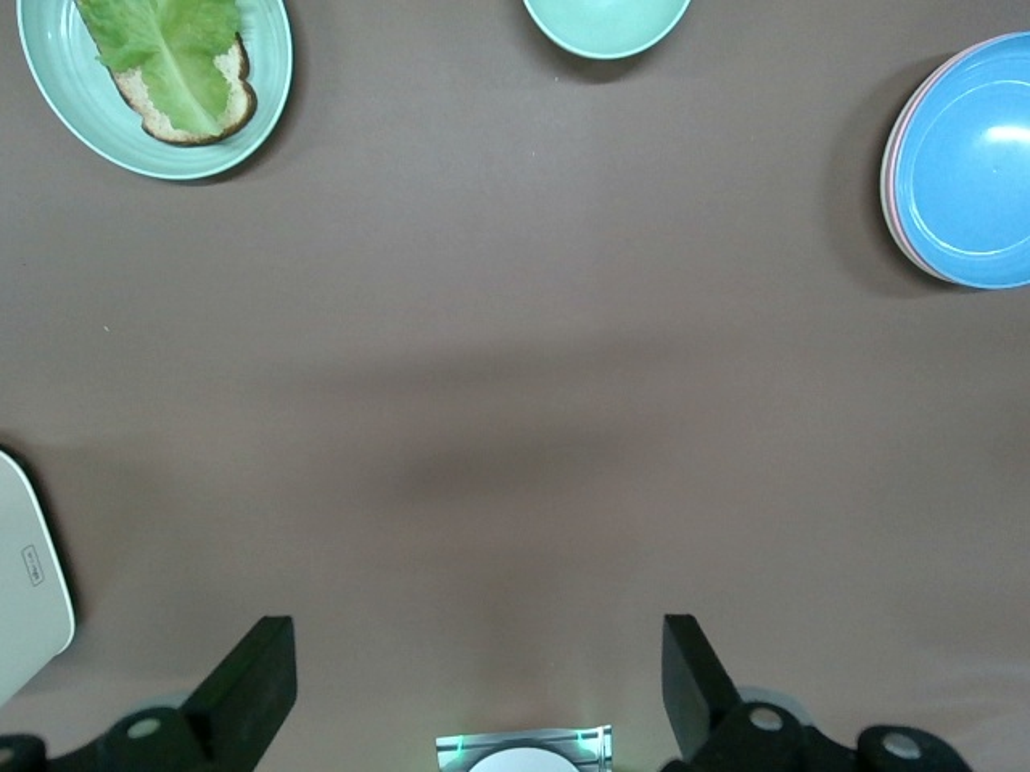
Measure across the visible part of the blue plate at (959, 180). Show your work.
Physical size ≈ 17.8 cm
Edge pixels: (960, 61), (960, 282)
Size in pixels = 282 - 61 = 221 px
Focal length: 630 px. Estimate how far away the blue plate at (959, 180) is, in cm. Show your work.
Distance = focal length * physical size / size in pixels = 630 * 17.8 / 221 = 50.7 cm
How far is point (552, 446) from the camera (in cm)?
59.4
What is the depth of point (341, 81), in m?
0.502
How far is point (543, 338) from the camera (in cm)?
56.5
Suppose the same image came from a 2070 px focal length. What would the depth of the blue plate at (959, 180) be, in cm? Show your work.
Distance = focal length * physical size / size in pixels = 2070 * 17.8 / 221 = 166.7 cm
